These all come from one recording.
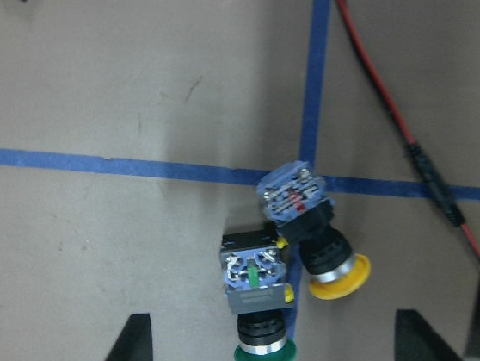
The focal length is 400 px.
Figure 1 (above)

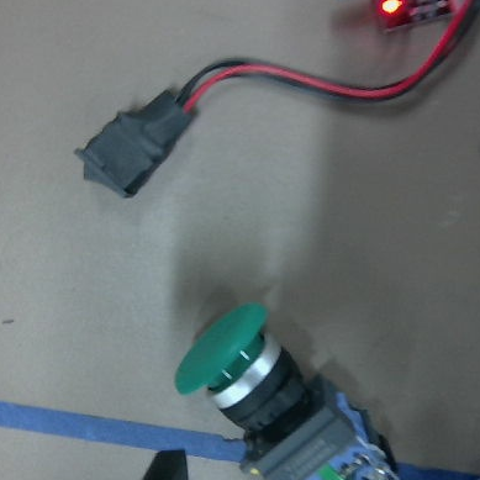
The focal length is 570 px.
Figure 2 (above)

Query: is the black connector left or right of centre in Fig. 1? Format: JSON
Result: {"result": "right"}
